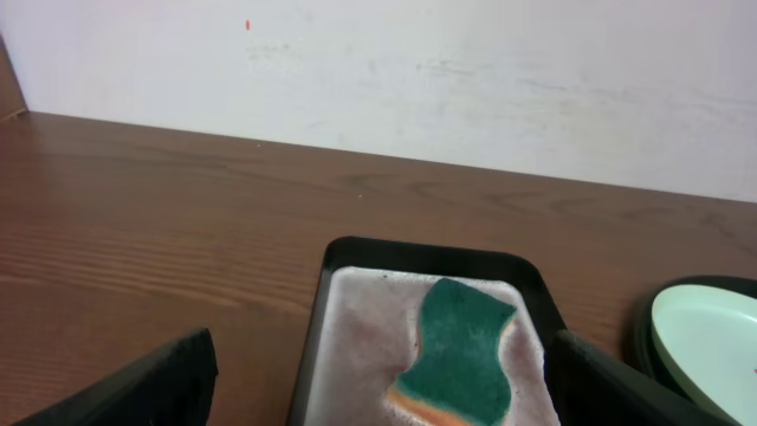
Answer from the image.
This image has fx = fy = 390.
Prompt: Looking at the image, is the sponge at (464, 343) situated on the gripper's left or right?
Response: Right

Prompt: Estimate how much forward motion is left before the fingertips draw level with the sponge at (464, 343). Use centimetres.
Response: Approx. 13.2 centimetres

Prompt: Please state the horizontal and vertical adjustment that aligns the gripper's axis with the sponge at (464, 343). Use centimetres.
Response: 5.8 centimetres right, 12.9 centimetres down

